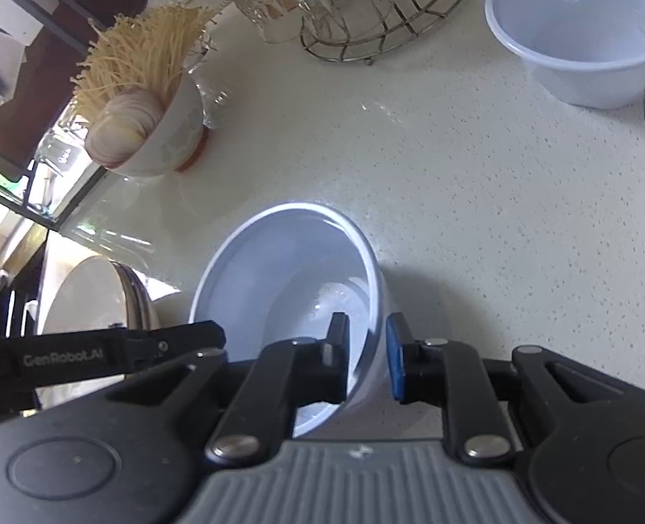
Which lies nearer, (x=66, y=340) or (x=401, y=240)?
(x=66, y=340)

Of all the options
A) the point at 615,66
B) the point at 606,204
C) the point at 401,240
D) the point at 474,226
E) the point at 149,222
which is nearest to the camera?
the point at 615,66

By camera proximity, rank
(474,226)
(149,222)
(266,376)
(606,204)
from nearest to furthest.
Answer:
(266,376), (606,204), (474,226), (149,222)

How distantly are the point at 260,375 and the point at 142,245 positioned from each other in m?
0.35

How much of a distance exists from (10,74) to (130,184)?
0.21 metres

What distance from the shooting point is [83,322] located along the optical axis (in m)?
0.35

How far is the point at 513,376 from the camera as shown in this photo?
0.08 m

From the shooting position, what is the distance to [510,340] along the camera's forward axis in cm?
17.7

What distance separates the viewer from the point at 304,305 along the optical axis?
0.713 feet

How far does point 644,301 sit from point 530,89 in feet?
0.44

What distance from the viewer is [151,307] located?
289mm

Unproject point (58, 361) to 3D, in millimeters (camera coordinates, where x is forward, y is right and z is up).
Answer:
(139, -102, -40)

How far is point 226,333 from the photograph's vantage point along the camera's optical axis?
0.21 metres

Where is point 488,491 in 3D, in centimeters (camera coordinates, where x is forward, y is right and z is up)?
(4.7, 2.1, -3.1)

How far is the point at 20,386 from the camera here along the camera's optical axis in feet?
0.42

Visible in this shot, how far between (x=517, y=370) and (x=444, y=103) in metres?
0.20

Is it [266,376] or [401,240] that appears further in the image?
[401,240]

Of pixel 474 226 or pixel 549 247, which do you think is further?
pixel 474 226

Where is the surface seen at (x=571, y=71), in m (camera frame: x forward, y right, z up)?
(0.155, 0.112, 0.084)

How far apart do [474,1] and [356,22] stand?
0.09 metres

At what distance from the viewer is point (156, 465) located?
0.05 meters

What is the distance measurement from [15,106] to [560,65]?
23.89 inches

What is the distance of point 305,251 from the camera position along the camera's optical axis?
0.21 meters
